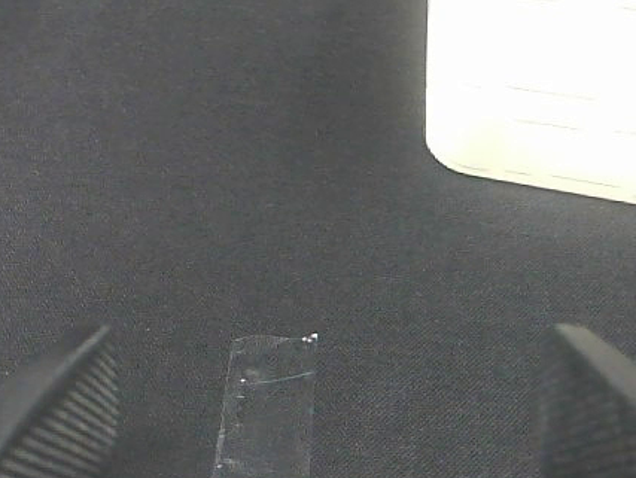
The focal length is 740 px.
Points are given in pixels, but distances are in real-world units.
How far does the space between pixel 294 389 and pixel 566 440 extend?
0.269 m

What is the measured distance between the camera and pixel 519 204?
0.435 m

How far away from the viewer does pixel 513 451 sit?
354 mm

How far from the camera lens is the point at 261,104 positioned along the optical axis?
0.483 metres

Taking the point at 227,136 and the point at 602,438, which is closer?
the point at 602,438

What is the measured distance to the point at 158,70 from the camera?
50.1 centimetres

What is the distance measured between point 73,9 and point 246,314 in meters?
0.288

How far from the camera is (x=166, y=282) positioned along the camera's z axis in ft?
1.333

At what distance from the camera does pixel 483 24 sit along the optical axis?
13.43 inches

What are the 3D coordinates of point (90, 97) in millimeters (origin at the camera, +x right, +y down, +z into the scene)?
(-149, -93, 487)

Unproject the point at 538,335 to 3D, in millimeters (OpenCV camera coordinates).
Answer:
(113, 49, 388)

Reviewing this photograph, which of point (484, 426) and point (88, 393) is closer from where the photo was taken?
point (88, 393)

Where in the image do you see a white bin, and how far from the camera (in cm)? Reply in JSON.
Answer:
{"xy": [617, 49], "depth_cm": 33.4}

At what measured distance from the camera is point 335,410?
365mm

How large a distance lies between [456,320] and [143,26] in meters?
0.308

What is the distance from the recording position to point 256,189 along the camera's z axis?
0.442 meters

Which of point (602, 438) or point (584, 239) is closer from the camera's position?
point (602, 438)

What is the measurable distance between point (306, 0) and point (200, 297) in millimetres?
258
